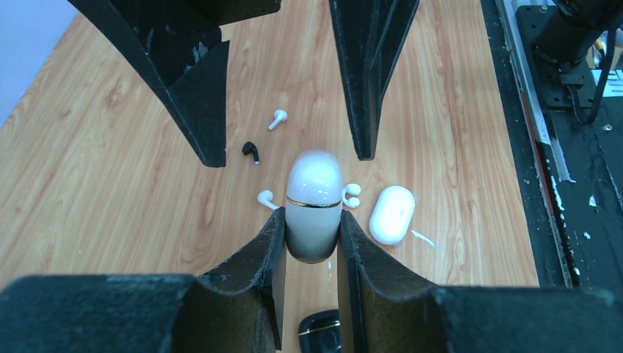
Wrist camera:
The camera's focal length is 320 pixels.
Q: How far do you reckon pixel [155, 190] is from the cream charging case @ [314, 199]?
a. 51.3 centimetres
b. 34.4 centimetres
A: b.
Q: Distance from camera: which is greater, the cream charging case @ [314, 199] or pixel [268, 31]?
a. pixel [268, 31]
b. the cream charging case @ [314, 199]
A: a.
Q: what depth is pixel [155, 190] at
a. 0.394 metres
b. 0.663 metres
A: a.
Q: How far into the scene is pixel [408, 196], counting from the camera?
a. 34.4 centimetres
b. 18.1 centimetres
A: a.
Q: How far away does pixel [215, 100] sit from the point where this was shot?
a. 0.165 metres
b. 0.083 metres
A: a.
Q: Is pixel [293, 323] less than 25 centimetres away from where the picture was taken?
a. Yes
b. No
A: b.
